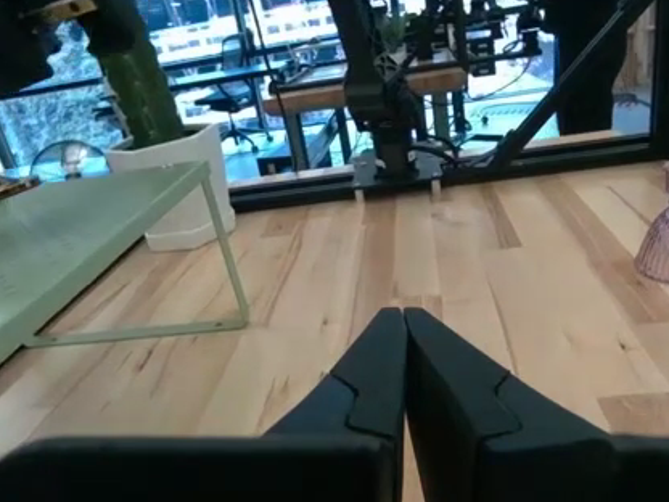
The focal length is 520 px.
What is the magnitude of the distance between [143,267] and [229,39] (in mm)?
4175

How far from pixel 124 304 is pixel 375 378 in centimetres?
56.7

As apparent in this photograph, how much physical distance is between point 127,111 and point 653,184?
25.87 inches

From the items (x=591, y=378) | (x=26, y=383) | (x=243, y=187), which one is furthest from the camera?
(x=243, y=187)

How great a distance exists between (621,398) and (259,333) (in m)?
0.293

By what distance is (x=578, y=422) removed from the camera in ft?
0.200

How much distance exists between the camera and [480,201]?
26.52 inches

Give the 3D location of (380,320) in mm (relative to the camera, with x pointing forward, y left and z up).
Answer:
(97, -9, -13)

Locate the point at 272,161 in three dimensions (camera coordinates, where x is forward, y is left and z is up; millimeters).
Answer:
(2875, 337, 491)

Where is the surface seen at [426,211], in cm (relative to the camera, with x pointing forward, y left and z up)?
(67.8, -12.2, 5.2)

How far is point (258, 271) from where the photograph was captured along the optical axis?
1.977 ft

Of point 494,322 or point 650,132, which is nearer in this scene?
point 494,322

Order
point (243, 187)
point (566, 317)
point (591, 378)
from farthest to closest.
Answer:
point (243, 187) > point (566, 317) > point (591, 378)

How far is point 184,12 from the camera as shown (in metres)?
4.364

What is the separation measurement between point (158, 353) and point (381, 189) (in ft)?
1.304

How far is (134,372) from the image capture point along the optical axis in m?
0.454

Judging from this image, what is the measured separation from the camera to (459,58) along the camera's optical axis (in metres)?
2.218

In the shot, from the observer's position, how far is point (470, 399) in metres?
0.066

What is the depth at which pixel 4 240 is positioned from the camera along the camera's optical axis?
0.326 metres

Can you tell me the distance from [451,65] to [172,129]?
5.568 feet

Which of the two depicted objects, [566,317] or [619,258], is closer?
[566,317]

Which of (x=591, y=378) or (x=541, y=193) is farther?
(x=541, y=193)

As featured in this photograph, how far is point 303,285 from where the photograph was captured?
546 mm
